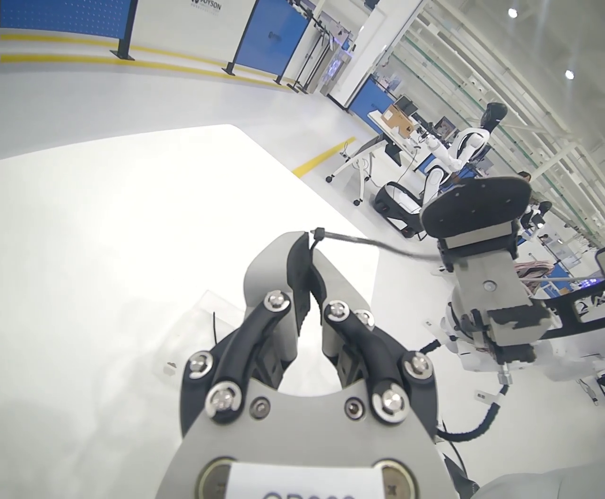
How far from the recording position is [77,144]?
32.9 cm

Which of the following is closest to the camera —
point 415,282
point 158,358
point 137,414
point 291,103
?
point 137,414

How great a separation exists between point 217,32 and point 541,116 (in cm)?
587.0

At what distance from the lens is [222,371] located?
0.065 metres

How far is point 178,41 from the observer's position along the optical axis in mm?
2122

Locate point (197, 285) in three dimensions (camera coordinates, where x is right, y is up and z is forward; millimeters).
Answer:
(-156, -50, 315)

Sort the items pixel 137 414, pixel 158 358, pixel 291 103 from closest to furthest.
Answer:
pixel 137 414 < pixel 158 358 < pixel 291 103

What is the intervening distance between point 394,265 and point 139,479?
2290mm

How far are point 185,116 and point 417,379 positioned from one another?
2287mm

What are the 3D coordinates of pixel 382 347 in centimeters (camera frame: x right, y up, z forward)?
(2.4, -3.2, 7.3)

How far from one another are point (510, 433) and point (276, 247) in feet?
8.678

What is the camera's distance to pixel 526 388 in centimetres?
211.6

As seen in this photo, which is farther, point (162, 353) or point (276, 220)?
point (276, 220)

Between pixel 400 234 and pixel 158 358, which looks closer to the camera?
pixel 158 358

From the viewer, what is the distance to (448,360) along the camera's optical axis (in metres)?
1.764

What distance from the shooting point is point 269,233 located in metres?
0.469

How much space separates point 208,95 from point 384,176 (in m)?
2.801

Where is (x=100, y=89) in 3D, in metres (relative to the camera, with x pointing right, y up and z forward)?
(-1.384, 1.063, 1.381)

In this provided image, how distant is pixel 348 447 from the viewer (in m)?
0.050

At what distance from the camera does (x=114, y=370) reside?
21.1 cm

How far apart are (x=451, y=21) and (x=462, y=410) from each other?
6227 millimetres

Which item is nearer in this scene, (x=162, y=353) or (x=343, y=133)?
(x=162, y=353)

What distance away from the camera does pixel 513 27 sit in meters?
3.313
